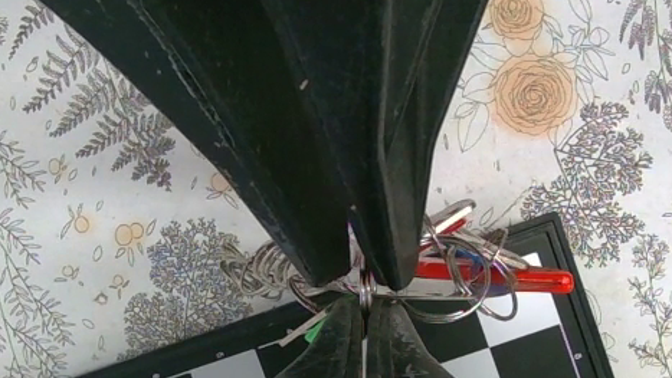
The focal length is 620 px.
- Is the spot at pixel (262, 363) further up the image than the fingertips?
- no
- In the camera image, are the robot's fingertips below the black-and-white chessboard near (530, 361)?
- no
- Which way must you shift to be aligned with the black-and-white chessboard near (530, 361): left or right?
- right
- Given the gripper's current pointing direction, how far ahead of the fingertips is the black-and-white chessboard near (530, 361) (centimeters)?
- 6.3 cm
